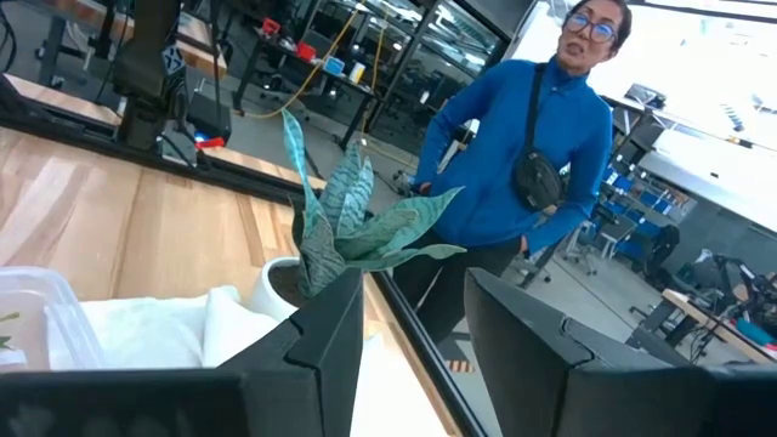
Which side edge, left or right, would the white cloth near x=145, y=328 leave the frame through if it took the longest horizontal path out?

Right.

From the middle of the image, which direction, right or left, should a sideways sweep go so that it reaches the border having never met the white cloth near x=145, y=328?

Right.

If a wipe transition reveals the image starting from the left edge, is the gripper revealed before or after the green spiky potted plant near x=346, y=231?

After.

